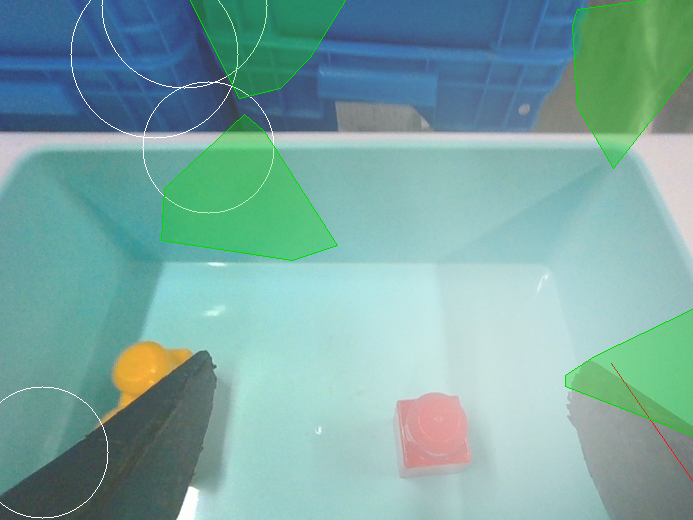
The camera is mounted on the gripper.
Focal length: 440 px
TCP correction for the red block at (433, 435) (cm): right: 2.4 and down: 8.0
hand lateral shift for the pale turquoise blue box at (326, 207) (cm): left: 2.6
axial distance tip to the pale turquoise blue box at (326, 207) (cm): 15.8
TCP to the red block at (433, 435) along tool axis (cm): 4.7
